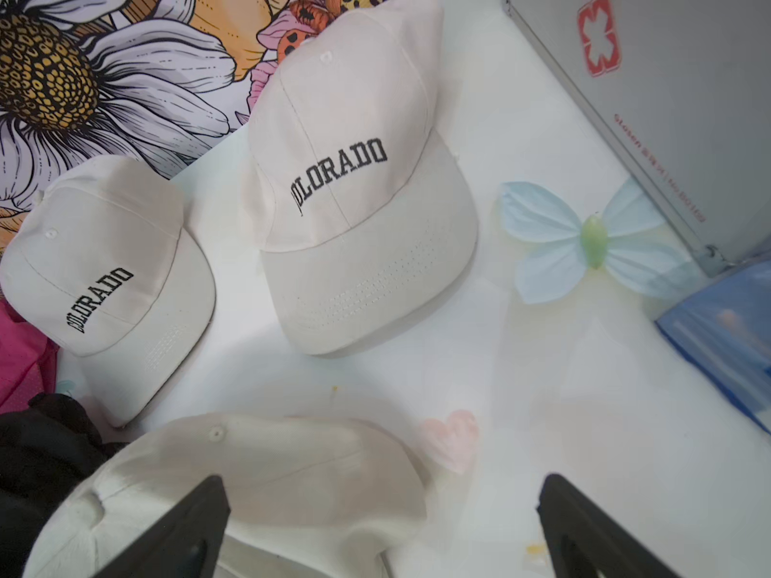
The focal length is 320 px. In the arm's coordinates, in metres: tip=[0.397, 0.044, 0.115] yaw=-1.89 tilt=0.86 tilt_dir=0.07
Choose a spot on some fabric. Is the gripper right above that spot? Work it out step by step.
Fabric: pixel (4, 472)
Going straight down, the gripper lands at: (459, 451)
Offset right in the picture ≈ -0.288 m
Offset up in the picture ≈ -0.017 m
Picture right, in the arm's axes = (cos(yaw), sin(yaw)) = (cos(-1.89), sin(-1.89)) = (-0.314, -0.949)
Picture up, in the arm's axes = (-sin(yaw), cos(yaw)) = (0.949, -0.314)
Move = offset right × picture right + offset up × picture up = -0.288 × (-0.314, -0.949) + (-0.017) × (0.949, -0.314) = (0.074, 0.279) m
Goal = tip + move = (0.397, 0.044) + (0.074, 0.279) = (0.471, 0.323) m
Distance to move = √(0.074² + 0.279²) = 0.289 m
Lined up (within 0.02 m)? 0.289 ≥ 0.02, so no
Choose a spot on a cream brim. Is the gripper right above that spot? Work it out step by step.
Cream brim: pixel (344, 285)
Going straight down, the gripper lands at: (459, 451)
Offset right in the picture ≈ -0.074 m
Offset up in the picture ≈ 0.103 m
Picture right, in the arm's axes = (cos(yaw), sin(yaw)) = (cos(-1.89), sin(-1.89)) = (-0.314, -0.949)
Picture up, in the arm's axes = (-sin(yaw), cos(yaw)) = (0.949, -0.314)
Move = offset right × picture right + offset up × picture up = -0.074 × (-0.314, -0.949) + 0.103 × (0.949, -0.314) = (0.121, 0.038) m
Goal = tip + move = (0.397, 0.044) + (0.121, 0.038) = (0.518, 0.082) m
Distance to move = √(0.121² + 0.038²) = 0.127 m
Lined up (within 0.02 m)? 0.127 ≥ 0.02, so no
